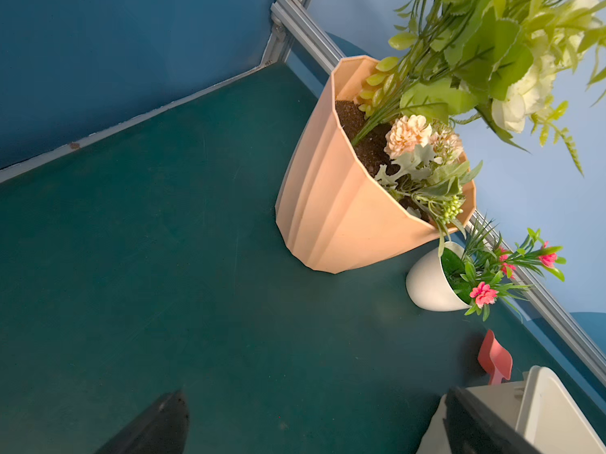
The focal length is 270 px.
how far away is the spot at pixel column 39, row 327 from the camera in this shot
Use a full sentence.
The estimated depth of the spot at pixel column 39, row 327 from the camera is 224 mm.
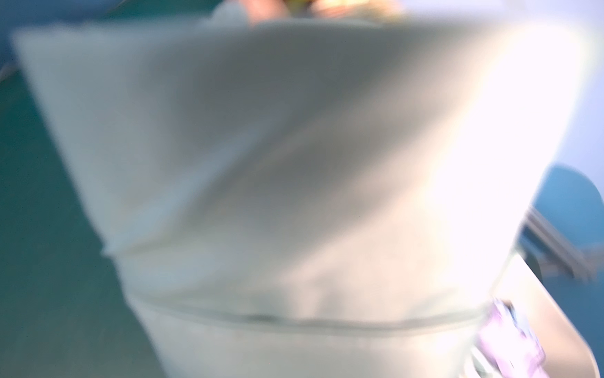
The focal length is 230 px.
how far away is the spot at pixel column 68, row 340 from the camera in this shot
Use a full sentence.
The estimated depth of the spot at pixel column 68, row 340 from the camera is 179 mm.
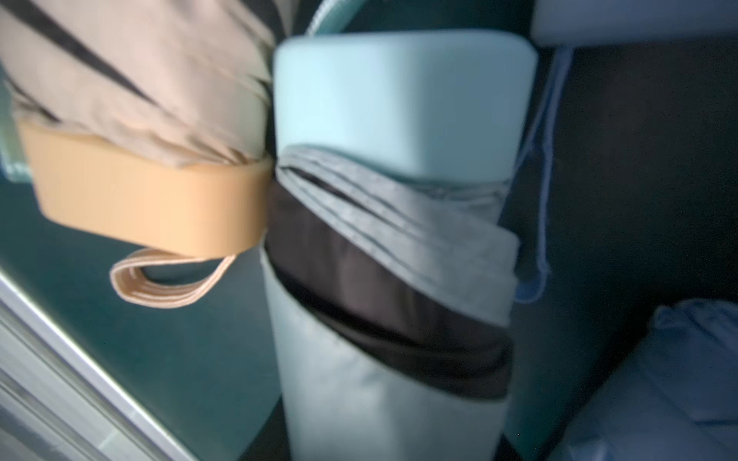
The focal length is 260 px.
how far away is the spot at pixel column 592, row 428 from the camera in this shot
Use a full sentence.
The estimated depth of the spot at pixel column 592, row 428 from the camera is 97 mm.
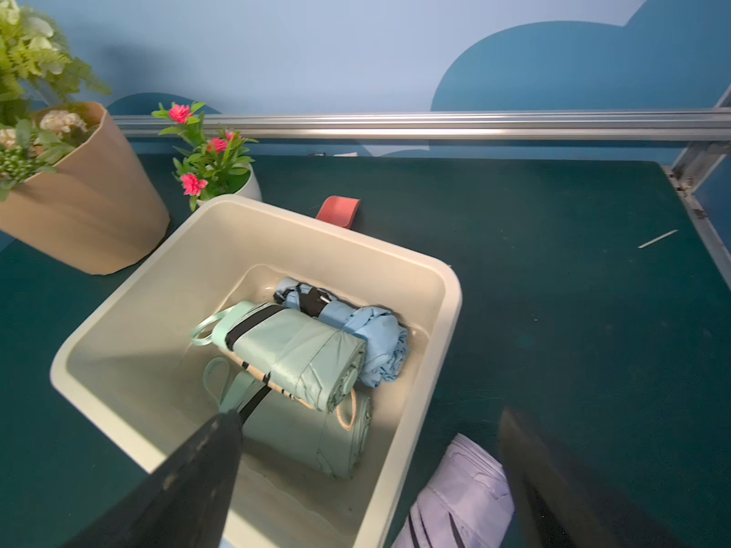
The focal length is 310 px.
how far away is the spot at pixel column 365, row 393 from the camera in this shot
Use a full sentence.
The estimated depth of the spot at pixel column 365, row 393 from the camera is 353 mm.
